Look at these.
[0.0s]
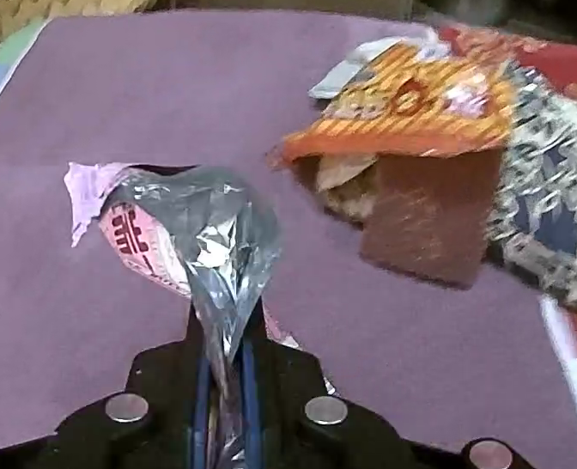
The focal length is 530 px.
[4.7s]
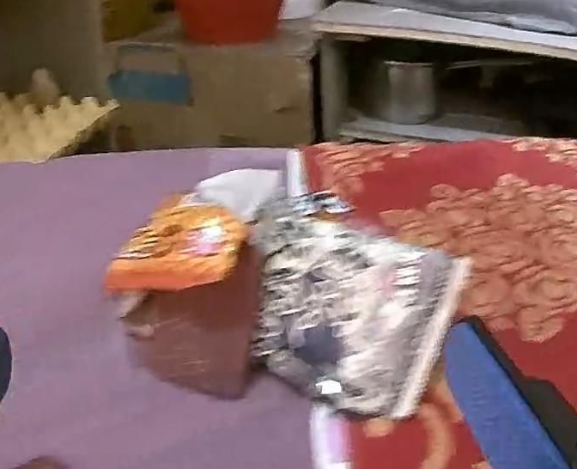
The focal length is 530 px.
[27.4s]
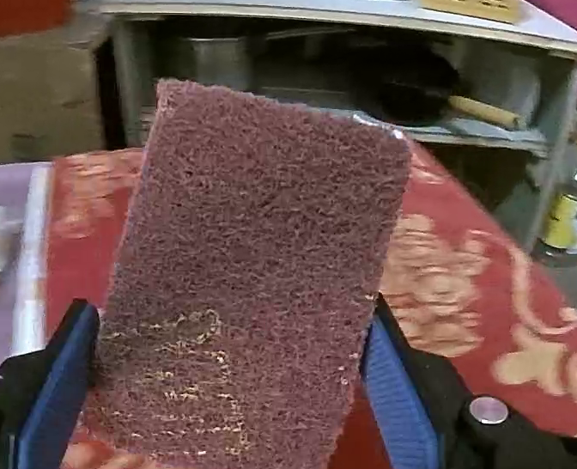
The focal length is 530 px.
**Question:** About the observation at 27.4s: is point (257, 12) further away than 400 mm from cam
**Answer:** yes

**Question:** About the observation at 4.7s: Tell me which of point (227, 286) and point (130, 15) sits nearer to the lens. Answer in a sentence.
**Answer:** It's point (227, 286).

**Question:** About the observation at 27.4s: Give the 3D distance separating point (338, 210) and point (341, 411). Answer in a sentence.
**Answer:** That's roughly 41 mm.

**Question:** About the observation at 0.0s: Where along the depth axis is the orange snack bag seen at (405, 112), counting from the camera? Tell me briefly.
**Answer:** 227 mm or so.

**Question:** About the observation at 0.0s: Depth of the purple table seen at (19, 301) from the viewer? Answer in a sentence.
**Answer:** I'd say 215 mm.

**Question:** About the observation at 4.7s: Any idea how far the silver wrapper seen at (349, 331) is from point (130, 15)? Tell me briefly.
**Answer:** 843 mm or so.

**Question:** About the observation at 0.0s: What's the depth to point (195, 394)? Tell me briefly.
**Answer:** Looks like 83 mm.

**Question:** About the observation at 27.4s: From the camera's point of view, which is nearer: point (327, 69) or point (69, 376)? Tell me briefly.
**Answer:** Point (69, 376), I think.

